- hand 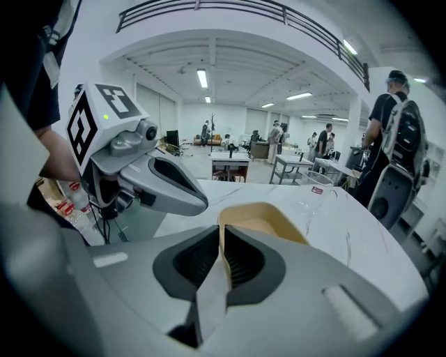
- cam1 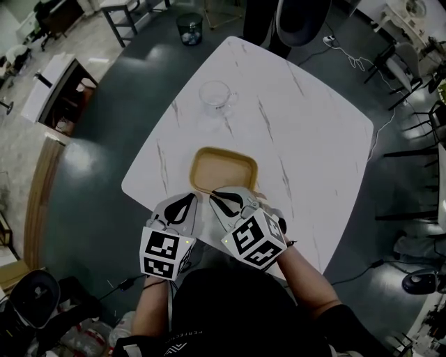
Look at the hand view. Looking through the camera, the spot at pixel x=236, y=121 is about 5.11 metres away.
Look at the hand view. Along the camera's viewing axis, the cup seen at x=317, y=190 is 0.20 metres out.
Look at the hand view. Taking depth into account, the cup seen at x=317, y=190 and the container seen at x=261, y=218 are 0.15 metres apart.
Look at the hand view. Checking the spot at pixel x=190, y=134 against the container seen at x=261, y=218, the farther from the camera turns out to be the spot at pixel x=190, y=134.
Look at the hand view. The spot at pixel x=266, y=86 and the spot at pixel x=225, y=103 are 2.35 metres apart.
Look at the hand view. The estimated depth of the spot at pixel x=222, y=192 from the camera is 0.32 metres.
